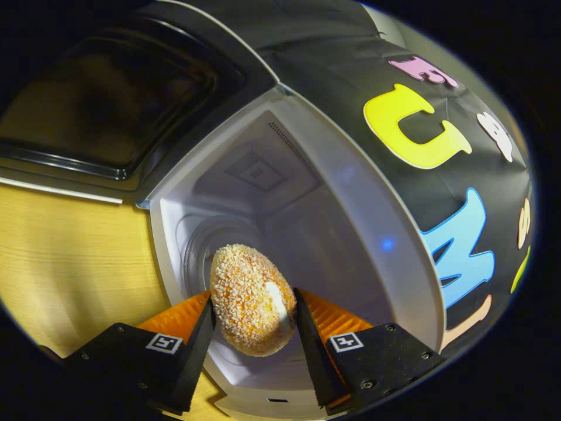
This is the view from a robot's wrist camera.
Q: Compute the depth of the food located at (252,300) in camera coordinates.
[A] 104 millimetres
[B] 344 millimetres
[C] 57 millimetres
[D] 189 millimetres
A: A
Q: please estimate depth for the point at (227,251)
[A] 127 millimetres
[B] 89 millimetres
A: A
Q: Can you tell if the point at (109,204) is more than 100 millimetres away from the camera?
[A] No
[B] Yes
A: B
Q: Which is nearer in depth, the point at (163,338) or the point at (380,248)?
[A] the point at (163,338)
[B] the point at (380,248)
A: A
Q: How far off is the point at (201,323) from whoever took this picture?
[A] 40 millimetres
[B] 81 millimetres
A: B
